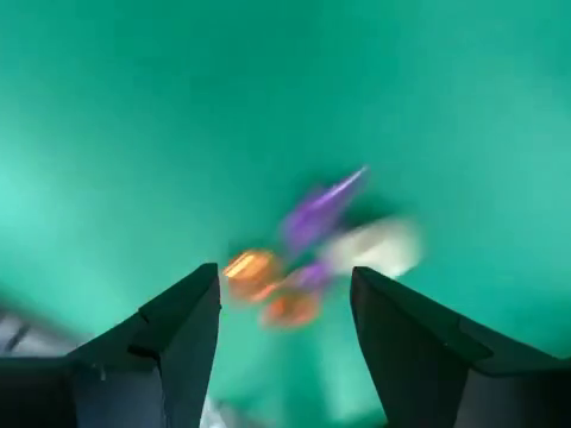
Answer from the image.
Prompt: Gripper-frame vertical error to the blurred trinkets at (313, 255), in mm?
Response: down 20

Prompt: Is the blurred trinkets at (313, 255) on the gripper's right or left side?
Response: right

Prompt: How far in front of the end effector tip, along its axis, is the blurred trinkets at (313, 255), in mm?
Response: 57

